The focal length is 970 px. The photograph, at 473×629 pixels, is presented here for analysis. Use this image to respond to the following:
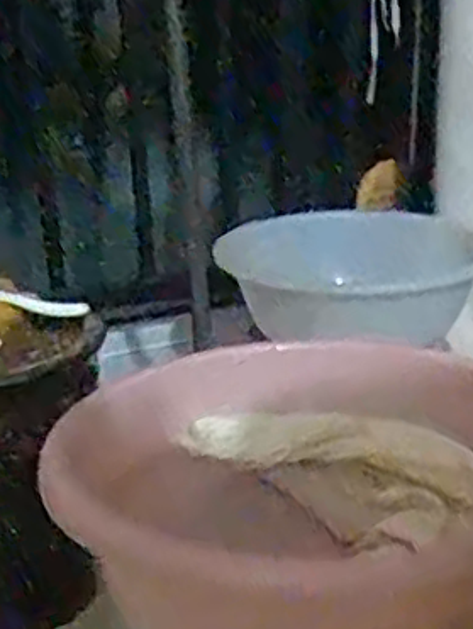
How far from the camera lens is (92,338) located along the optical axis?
101.1 cm

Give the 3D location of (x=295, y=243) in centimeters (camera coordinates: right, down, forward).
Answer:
(8.2, -9.6, 134.6)

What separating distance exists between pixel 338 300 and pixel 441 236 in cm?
23.3

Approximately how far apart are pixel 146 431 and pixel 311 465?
13.3 centimetres

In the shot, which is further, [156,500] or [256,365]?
[256,365]

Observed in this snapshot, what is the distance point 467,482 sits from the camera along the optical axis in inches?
25.93

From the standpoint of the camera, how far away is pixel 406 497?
26.95 inches

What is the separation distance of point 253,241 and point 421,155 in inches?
18.49

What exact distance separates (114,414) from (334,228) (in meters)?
0.673

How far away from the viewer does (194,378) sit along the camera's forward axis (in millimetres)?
792

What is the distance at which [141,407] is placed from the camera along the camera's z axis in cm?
77.3

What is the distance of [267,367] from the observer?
0.812 metres

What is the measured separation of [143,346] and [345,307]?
53.9 cm

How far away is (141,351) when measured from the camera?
155.5 centimetres

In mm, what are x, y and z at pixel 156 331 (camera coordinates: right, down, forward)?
(-125, 28, 1556)

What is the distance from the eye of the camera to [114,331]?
1.515 m

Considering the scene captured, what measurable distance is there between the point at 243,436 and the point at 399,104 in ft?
2.861

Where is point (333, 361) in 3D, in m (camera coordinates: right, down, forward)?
(0.082, 0.041, 0.826)

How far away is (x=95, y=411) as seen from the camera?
761 millimetres
